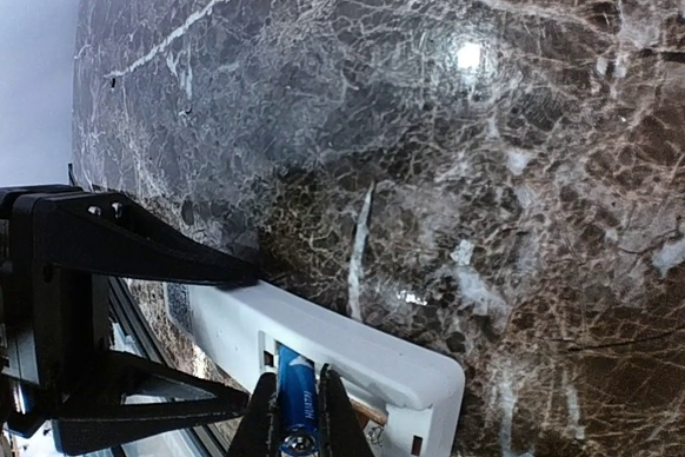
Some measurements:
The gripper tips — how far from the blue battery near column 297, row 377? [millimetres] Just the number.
3
